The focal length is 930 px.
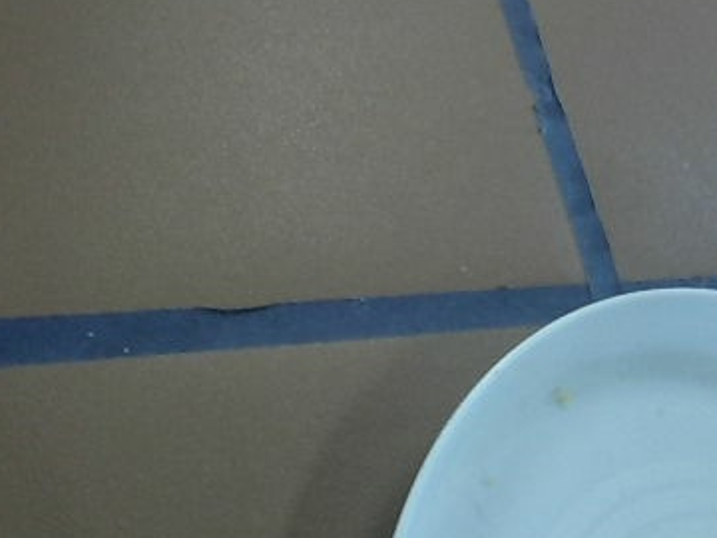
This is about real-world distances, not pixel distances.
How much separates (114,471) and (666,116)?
181 millimetres

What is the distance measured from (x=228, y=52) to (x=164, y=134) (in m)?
0.029

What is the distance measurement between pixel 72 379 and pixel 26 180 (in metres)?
0.044

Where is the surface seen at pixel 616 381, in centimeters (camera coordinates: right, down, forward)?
(5.9, 2.6, 21.2)

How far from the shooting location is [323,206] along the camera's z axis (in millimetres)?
213

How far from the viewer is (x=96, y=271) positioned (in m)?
0.188

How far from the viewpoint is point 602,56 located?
0.265m

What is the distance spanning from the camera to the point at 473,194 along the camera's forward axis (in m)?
0.229

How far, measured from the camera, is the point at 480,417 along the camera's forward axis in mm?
187

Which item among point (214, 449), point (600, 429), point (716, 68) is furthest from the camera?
point (716, 68)

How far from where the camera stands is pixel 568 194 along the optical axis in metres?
0.240

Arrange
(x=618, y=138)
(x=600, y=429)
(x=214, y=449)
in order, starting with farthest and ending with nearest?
(x=618, y=138), (x=600, y=429), (x=214, y=449)

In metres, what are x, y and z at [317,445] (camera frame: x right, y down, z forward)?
(-0.008, 0.036, 0.189)

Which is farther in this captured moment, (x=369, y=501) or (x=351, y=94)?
(x=351, y=94)

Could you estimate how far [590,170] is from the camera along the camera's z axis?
0.246 metres

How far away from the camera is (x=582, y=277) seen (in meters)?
0.231

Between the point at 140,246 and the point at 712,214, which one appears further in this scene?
the point at 712,214

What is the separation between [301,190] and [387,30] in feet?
0.185

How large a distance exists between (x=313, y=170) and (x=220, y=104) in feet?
0.086

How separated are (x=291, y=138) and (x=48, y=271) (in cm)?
6.5

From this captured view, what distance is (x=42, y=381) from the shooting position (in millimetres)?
175

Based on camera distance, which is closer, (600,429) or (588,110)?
(600,429)

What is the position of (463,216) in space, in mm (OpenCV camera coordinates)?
(25, -13, 226)
